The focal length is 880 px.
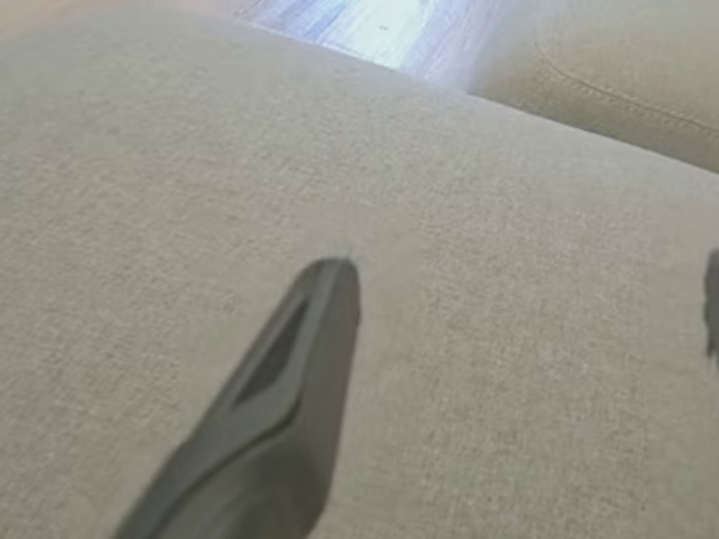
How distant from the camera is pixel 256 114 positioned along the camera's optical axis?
1.335ft

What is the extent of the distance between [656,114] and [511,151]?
24.9 cm

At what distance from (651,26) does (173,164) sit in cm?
46.5

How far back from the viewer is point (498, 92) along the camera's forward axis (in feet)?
2.212

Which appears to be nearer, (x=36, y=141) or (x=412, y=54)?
(x=36, y=141)

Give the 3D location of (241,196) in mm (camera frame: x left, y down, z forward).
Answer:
(43, -28, 349)

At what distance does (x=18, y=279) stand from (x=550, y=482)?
176 mm

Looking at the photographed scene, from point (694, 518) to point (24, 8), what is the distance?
1.205m

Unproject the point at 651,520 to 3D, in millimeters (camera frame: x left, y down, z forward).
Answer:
(-85, 74, 251)

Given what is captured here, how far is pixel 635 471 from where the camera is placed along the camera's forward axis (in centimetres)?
26.4

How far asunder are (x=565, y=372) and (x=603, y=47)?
42.7cm

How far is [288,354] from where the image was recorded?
9.2 cm

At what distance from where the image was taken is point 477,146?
42.1 cm

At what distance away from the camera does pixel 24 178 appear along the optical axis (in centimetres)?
34.2

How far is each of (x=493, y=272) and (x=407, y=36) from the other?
1186 mm

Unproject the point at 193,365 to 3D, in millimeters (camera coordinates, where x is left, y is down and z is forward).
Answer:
(48, 28, 275)

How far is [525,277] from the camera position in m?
0.333

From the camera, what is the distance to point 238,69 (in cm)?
44.7

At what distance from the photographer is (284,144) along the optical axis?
0.387 meters
